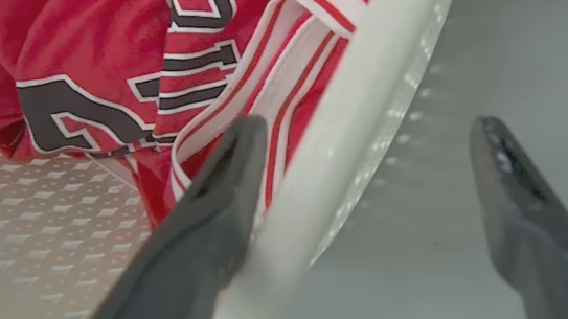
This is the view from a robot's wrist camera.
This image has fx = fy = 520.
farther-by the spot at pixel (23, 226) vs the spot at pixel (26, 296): 0.032 meters.
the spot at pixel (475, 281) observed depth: 0.246 meters.
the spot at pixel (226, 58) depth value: 0.231 meters.
